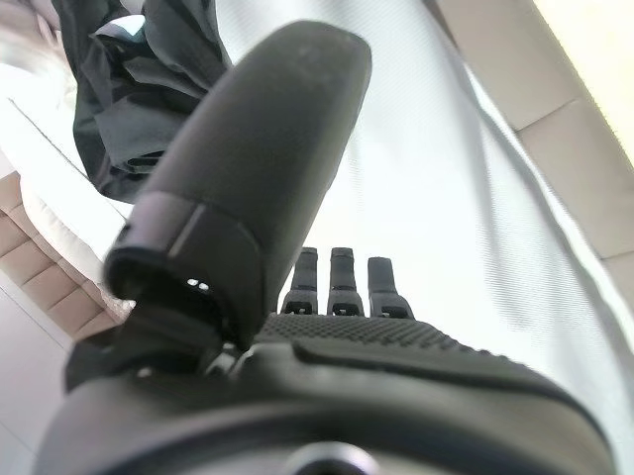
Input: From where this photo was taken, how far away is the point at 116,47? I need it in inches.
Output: Depth: 12.5in.
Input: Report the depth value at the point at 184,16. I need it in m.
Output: 0.296m or so.
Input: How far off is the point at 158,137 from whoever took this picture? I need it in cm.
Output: The point at 158,137 sits about 33.3cm away.
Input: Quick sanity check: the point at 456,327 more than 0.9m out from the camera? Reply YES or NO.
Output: NO.
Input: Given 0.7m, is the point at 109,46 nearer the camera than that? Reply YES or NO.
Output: YES.
